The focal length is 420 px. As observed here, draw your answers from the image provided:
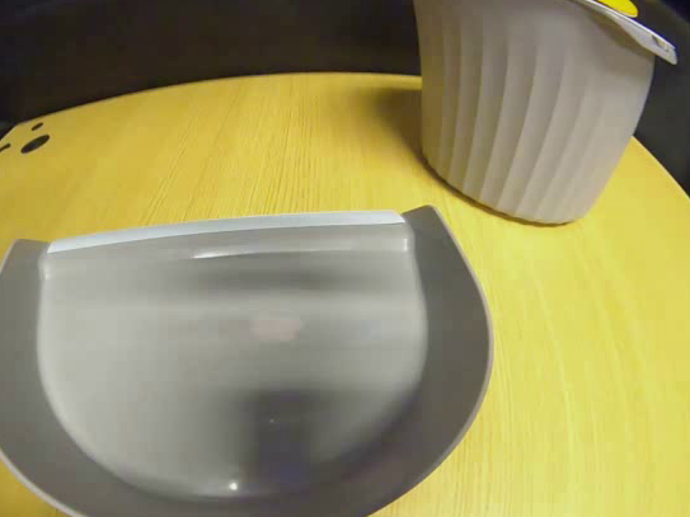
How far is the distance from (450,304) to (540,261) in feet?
0.45

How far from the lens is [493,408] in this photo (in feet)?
0.66

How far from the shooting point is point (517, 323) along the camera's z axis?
239mm

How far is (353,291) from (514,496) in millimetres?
149

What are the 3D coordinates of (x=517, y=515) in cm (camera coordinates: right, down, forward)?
(10.4, 13.7, 15.9)

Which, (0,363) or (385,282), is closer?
(0,363)

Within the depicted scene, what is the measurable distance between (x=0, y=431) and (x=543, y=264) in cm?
33.0

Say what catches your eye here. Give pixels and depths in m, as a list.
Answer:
- dustpan (233, 370): 0.169 m

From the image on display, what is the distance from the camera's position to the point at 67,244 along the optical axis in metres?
0.17

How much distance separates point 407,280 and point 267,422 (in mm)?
103

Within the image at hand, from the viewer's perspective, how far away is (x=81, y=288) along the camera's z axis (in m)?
0.17

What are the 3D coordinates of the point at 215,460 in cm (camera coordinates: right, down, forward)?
(-5.0, 9.4, 14.1)

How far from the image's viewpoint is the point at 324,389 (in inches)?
6.66

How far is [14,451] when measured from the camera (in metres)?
0.09

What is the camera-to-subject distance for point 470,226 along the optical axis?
0.29 m

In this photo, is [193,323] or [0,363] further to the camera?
[193,323]

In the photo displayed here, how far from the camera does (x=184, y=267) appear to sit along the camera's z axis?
0.18 metres

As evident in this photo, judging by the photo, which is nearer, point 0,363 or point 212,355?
point 0,363
